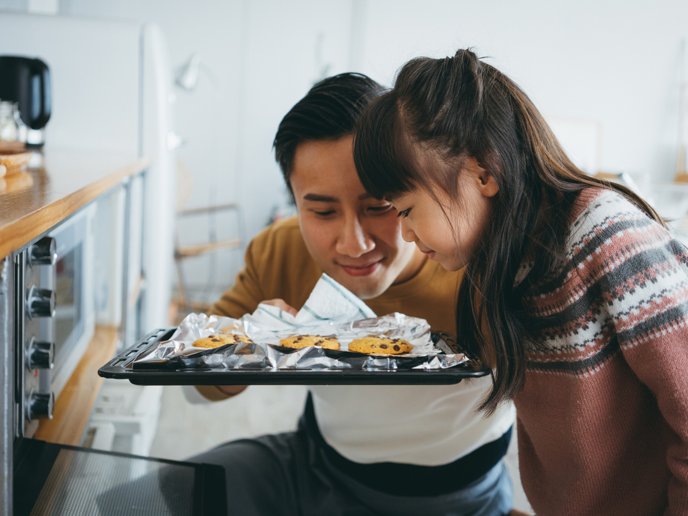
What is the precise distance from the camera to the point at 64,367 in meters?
1.11

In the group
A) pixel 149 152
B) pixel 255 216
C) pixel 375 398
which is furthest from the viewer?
pixel 255 216

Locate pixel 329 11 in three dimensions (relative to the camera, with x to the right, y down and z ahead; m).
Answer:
(-0.10, -1.73, 3.76)

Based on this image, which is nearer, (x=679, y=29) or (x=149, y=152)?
(x=149, y=152)

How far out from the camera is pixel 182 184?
3464 mm

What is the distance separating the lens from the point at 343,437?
3.33ft

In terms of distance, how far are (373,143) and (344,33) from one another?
3366 mm

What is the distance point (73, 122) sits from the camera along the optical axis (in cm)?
175

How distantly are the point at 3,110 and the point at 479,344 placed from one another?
1.25 meters

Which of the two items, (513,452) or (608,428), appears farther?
(513,452)

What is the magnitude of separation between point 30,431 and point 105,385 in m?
0.74

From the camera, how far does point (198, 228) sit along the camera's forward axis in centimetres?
390

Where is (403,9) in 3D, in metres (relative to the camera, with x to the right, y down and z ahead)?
(0.42, -1.74, 3.76)

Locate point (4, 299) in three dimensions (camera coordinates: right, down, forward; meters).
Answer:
(-0.30, 0.04, 0.47)

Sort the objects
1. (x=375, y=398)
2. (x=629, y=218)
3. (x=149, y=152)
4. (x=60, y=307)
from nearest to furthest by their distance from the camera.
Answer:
(x=629, y=218), (x=375, y=398), (x=60, y=307), (x=149, y=152)

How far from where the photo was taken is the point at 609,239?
0.64 metres

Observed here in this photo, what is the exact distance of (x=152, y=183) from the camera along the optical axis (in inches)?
72.6

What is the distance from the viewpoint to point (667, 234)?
26.6 inches

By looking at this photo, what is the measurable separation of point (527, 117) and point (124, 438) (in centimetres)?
119

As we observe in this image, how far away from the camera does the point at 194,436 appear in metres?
2.04

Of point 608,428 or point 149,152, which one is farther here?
point 149,152

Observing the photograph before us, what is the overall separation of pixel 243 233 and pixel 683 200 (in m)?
2.84

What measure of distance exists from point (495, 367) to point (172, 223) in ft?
5.85
